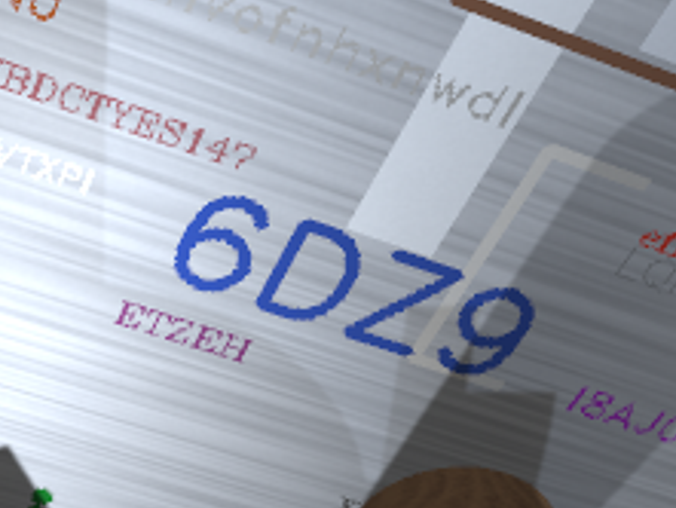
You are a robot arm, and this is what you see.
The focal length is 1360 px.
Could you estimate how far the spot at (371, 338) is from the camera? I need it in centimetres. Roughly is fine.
19 centimeters
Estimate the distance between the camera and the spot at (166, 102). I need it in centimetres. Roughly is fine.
16 centimeters
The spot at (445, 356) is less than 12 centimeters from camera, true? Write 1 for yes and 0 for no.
0
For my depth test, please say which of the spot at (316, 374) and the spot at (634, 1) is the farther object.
the spot at (316, 374)
